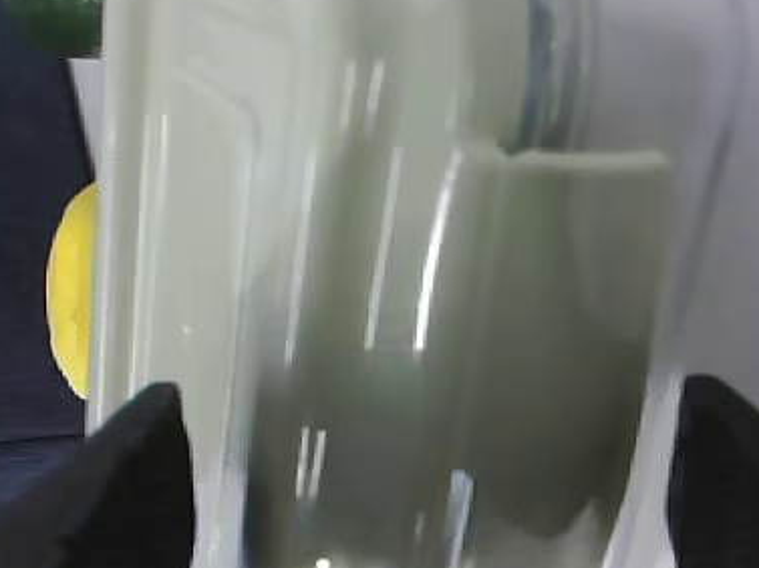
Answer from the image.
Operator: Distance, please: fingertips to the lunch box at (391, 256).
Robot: 36 millimeters
